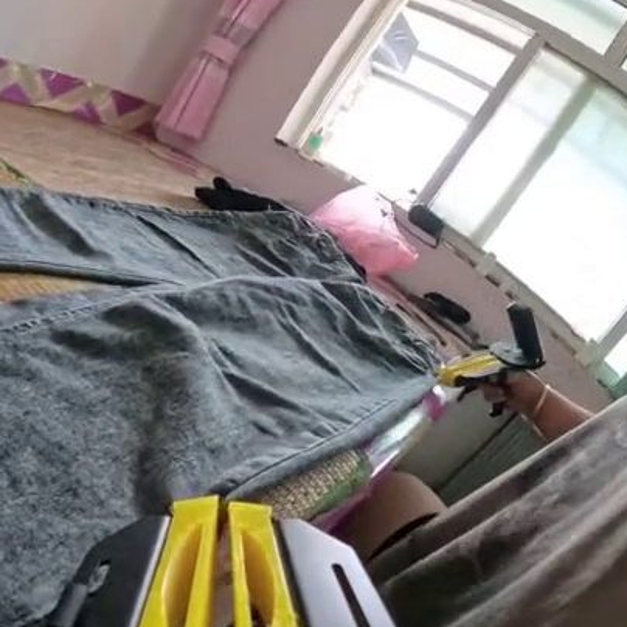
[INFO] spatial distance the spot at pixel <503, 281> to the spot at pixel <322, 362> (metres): 1.70
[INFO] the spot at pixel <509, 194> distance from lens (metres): 2.13
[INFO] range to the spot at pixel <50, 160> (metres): 0.88
